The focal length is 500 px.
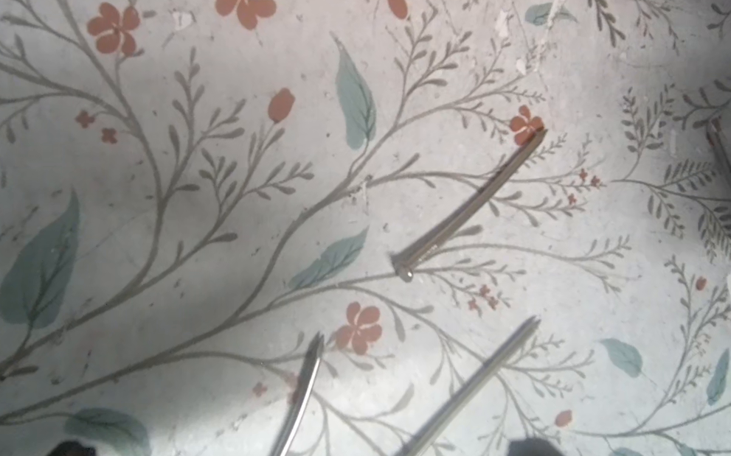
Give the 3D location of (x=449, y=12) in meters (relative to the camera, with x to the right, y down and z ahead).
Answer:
(0.026, -0.065, 0.160)

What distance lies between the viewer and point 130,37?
4.52 inches

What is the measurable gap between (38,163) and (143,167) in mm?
24

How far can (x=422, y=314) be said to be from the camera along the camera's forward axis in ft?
0.536

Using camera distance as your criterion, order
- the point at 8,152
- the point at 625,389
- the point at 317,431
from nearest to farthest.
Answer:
the point at 8,152 → the point at 317,431 → the point at 625,389

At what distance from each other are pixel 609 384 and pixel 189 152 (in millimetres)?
174

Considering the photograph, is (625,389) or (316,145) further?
(625,389)

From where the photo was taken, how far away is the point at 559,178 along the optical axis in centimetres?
18.7

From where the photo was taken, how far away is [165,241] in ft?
0.404

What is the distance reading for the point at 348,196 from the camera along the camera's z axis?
0.148 m

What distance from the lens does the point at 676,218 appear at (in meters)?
0.218

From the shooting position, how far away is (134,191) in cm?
11.8

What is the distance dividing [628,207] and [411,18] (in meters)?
0.111

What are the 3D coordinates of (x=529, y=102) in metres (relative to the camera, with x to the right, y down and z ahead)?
(0.055, -0.041, 0.178)

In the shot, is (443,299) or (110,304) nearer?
(110,304)

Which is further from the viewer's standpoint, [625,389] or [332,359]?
[625,389]

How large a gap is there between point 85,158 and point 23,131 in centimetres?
1.5

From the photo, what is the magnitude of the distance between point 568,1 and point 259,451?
0.173 meters

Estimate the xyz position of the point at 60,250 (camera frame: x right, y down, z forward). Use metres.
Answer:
(-0.074, 0.005, 0.112)

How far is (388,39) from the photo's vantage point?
15.0 cm

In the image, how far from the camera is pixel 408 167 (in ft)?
0.515

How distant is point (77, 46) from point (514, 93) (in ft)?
0.446

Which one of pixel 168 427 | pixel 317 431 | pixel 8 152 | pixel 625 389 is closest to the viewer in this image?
pixel 8 152
